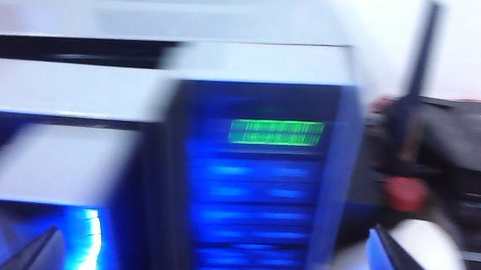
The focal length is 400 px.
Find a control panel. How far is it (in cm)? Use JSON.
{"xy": [276, 132], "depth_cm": 18.1}
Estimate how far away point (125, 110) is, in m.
0.154
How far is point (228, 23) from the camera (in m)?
0.218
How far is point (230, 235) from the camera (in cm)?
21.8
